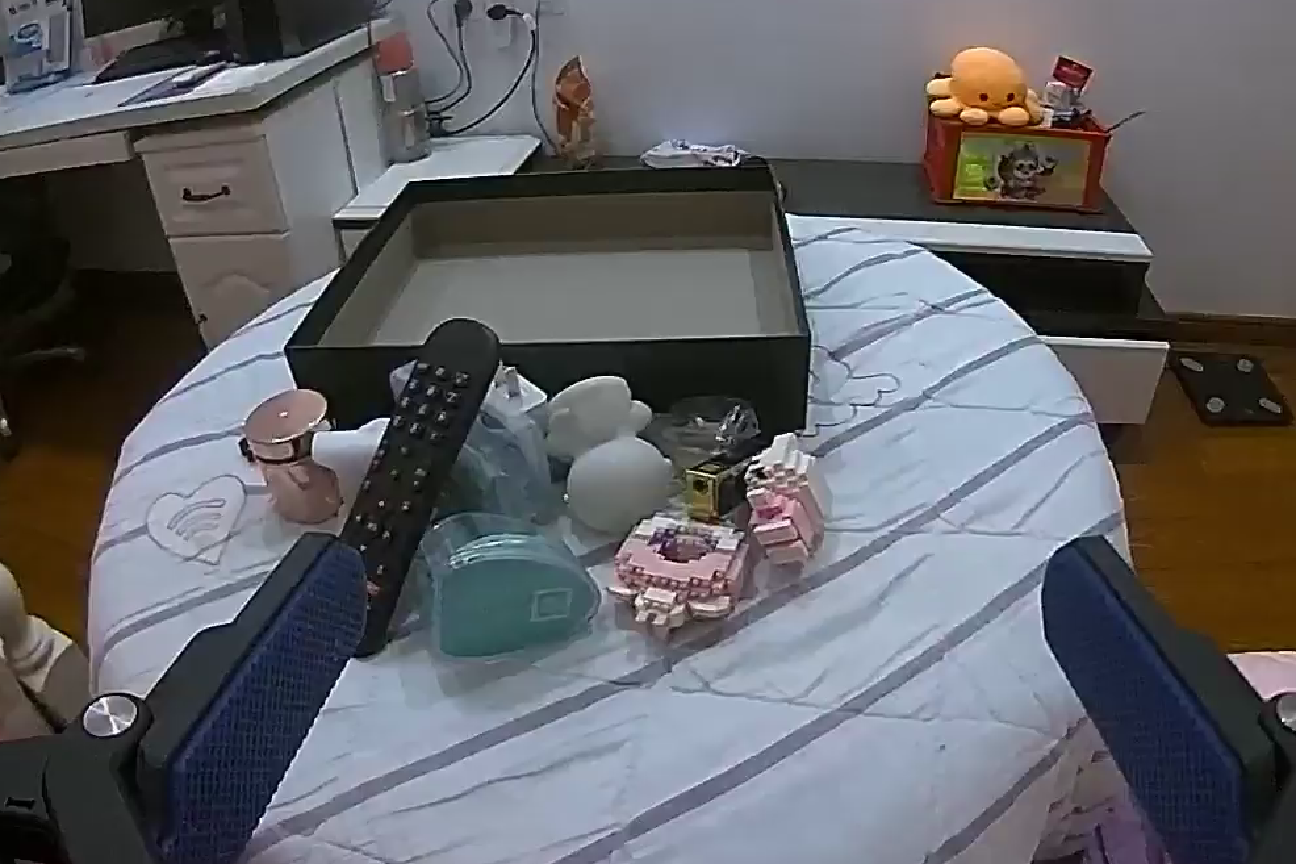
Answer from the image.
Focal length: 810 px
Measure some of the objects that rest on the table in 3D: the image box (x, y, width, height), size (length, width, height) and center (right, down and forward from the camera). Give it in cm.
teal plastic container: [422, 513, 180, 146], [6.6, 3.5, 4.2], [-5.5, 6.3, 31.6] cm
pink block toy: [610, 514, 141, 122], [5.2, 4.9, 2.1], [1.2, 6.1, 32.9] cm
pink block toy: [749, 487, 75, 77], [2.8, 1.7, 3.1], [5.6, 4.5, 33.6] cm

